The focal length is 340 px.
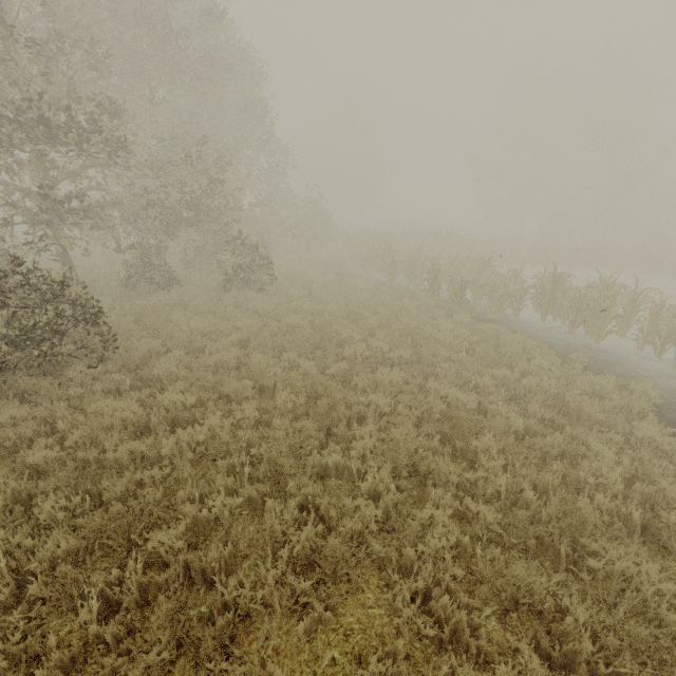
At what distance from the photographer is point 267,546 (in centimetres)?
364

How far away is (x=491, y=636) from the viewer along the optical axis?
3.19 metres

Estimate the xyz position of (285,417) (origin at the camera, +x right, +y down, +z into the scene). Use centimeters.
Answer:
(-95, 144, 611)

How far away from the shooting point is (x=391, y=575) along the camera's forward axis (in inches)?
134

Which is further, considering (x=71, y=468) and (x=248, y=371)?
(x=248, y=371)

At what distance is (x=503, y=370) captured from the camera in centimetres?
715

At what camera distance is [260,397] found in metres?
6.94

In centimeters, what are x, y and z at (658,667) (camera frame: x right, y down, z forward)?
(253, 260, 267)

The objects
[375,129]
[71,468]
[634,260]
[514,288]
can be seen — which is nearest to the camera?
[71,468]

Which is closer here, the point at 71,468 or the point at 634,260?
the point at 71,468

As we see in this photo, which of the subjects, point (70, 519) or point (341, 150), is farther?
point (341, 150)

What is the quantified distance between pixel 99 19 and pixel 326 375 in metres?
14.8

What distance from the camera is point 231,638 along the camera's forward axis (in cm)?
313

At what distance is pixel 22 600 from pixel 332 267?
1896cm

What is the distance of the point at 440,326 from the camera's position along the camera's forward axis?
1009cm

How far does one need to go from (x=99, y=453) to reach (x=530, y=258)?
26.7m

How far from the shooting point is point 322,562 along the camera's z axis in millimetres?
3654

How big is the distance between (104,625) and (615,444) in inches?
276

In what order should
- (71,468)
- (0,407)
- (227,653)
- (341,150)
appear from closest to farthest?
(227,653) → (71,468) → (0,407) → (341,150)

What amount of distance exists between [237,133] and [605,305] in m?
19.1

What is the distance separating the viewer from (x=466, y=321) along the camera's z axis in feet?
33.9

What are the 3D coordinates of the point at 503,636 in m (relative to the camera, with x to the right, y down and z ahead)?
(1.56, 2.82, 3.20)
